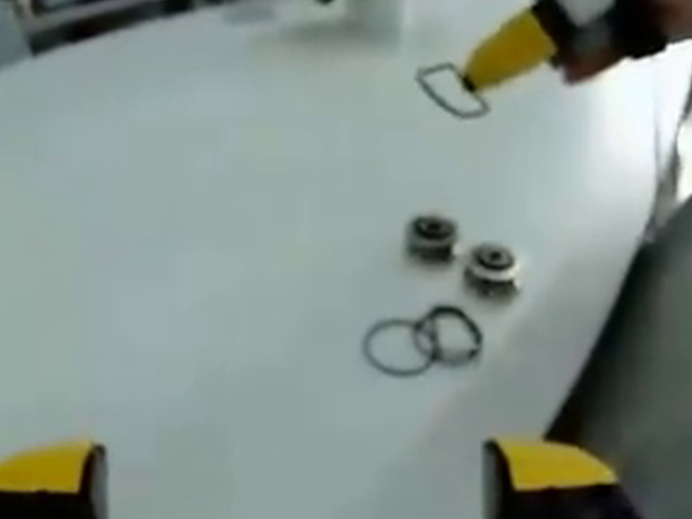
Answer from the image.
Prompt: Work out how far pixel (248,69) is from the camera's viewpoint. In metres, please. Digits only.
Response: 0.776

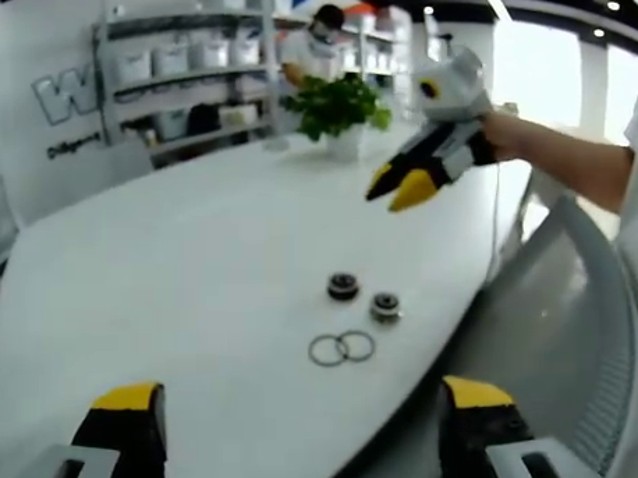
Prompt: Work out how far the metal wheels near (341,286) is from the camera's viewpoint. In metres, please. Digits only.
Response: 0.386

